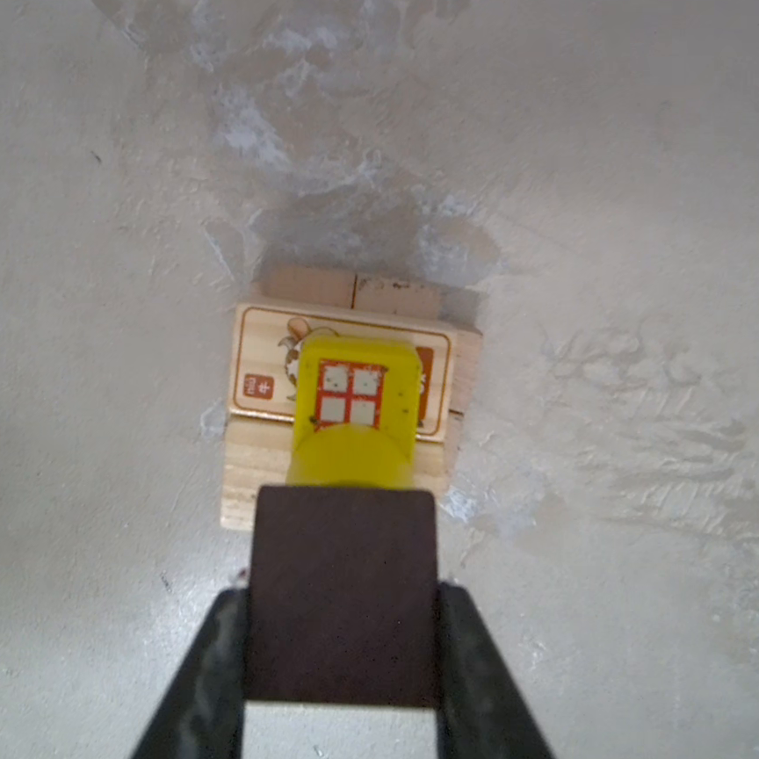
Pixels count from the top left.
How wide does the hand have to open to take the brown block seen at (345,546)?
1.1 inches
